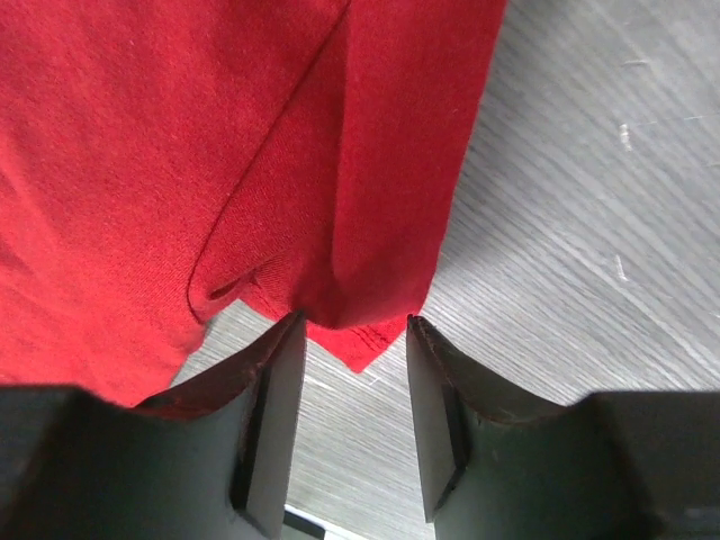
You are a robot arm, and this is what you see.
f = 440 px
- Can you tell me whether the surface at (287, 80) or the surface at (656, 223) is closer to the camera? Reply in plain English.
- Between the surface at (287, 80) and the surface at (656, 223), the one closer to the camera is the surface at (287, 80).
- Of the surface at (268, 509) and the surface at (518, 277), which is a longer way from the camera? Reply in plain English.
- Of the surface at (268, 509) and the surface at (518, 277), the more remote from the camera is the surface at (518, 277).
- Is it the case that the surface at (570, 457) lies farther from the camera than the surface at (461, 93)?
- No.
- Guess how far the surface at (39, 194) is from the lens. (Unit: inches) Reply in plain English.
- The estimated depth of the surface at (39, 194) from the camera is 4.9 inches.
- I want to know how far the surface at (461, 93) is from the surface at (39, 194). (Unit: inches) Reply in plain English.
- In the real scene, the surface at (461, 93) and the surface at (39, 194) are separated by 4.8 inches, point to point.
